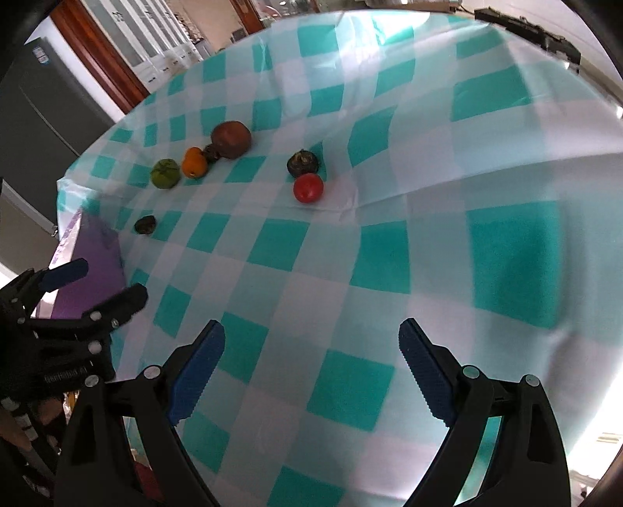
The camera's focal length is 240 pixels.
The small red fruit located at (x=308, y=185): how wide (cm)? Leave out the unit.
3.2
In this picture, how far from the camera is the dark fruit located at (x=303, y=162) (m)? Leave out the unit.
0.265
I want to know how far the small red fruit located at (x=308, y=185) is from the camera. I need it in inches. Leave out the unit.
9.6
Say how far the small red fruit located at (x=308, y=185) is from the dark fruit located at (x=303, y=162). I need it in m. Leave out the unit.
0.043
